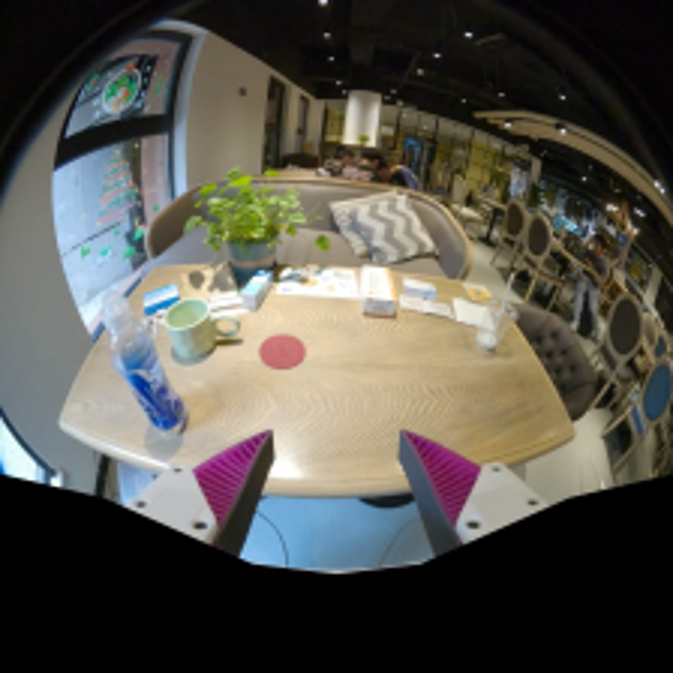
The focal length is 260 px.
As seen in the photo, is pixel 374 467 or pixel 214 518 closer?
pixel 214 518

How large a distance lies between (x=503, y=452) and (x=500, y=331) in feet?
0.963

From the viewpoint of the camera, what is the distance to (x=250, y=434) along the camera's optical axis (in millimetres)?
365

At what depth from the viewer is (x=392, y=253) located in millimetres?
1323

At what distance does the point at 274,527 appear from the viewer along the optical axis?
78.8 cm

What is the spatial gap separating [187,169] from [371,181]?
1.532 meters

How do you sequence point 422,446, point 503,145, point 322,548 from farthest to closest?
point 503,145 > point 322,548 > point 422,446

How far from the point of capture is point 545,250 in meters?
1.881

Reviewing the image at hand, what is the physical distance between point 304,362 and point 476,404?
1.119ft

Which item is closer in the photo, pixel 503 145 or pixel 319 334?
pixel 319 334

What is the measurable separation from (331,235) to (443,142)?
533.2cm

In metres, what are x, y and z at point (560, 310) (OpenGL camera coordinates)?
(2.812, 0.305, -2.387)

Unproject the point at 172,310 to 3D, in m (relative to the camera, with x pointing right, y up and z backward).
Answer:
(-0.334, 0.049, -0.452)

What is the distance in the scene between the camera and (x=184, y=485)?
0.077 m

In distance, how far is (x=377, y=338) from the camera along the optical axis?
1.833 ft

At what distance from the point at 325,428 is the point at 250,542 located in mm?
798

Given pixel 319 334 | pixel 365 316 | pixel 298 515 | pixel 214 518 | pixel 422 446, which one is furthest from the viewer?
pixel 298 515

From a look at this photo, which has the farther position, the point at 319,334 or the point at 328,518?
the point at 328,518

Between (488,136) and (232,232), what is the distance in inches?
259.44

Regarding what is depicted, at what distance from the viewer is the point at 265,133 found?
300.8 centimetres

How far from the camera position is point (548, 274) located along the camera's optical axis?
2.003 m

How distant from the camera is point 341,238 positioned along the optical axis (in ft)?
4.687

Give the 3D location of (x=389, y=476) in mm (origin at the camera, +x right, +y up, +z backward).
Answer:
(74, -204, -336)
